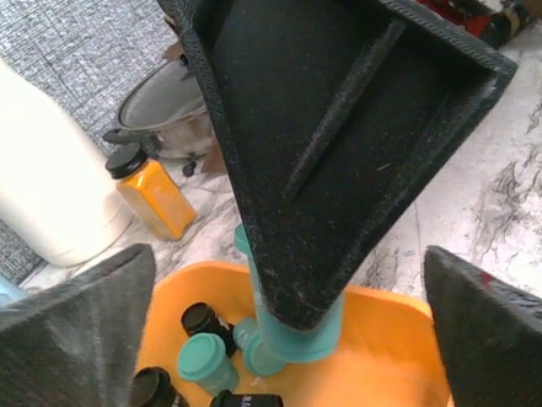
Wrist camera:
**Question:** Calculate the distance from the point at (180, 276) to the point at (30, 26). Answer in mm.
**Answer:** 462

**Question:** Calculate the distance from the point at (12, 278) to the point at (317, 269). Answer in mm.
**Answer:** 650

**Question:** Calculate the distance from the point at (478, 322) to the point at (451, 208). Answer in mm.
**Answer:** 312

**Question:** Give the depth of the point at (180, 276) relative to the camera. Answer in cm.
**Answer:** 37.6

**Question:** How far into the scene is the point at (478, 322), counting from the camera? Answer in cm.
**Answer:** 10.2

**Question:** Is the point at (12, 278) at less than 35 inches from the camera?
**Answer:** yes

